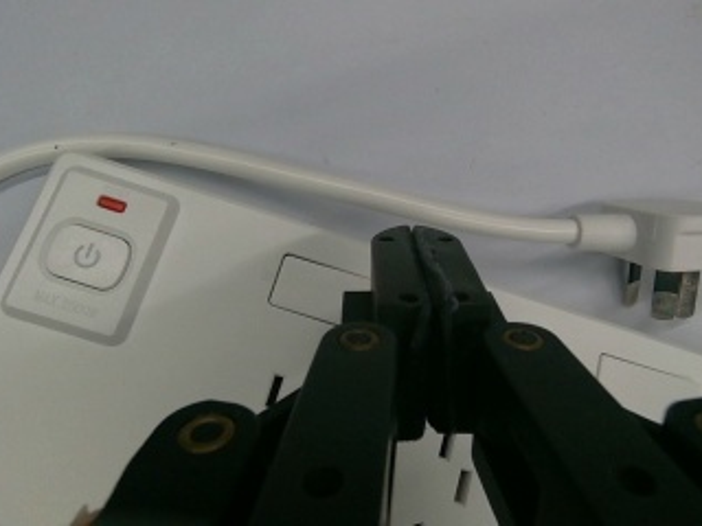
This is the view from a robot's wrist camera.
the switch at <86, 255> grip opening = 12mm
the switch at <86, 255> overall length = 19mm
